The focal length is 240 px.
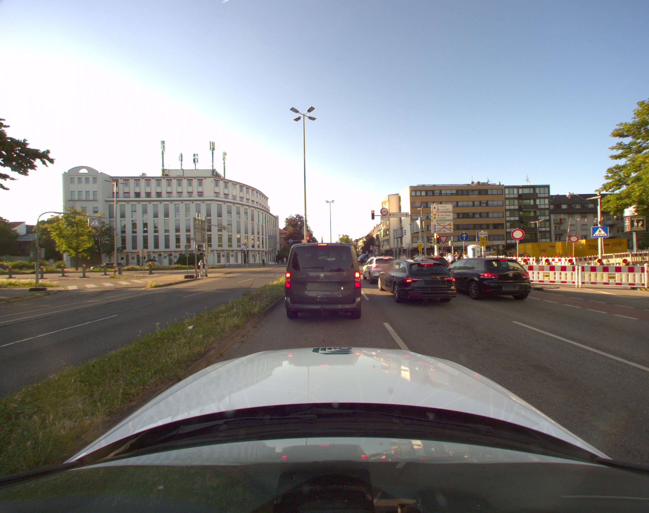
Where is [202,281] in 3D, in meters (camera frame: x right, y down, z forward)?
(-9.54, 1.98, 18.35)

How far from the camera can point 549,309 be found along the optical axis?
676cm

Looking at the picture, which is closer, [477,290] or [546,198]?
[477,290]

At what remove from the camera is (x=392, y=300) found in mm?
8441

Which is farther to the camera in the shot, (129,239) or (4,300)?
(129,239)

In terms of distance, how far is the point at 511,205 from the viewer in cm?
6004

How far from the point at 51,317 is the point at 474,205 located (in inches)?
2757

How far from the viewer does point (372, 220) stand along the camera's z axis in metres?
22.2

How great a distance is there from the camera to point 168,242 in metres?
56.5

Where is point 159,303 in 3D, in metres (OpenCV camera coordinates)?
(-6.24, 1.78, 8.96)

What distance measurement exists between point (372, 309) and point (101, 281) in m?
29.1

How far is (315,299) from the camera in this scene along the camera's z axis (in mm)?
5610

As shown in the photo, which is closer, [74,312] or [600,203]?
[74,312]

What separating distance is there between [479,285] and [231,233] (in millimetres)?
60226

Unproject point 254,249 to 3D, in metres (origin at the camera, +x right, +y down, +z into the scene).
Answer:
(-20.50, -1.39, 66.61)

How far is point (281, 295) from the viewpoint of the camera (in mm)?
8843

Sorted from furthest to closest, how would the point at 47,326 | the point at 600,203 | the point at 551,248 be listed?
the point at 551,248 → the point at 600,203 → the point at 47,326

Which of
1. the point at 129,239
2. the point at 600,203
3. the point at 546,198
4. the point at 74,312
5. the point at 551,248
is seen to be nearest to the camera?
the point at 74,312

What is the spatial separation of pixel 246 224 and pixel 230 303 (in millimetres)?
60849

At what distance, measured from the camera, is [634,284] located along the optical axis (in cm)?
1049

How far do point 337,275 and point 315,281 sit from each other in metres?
0.54

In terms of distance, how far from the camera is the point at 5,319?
7.26m

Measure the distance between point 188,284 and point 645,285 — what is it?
78.0ft
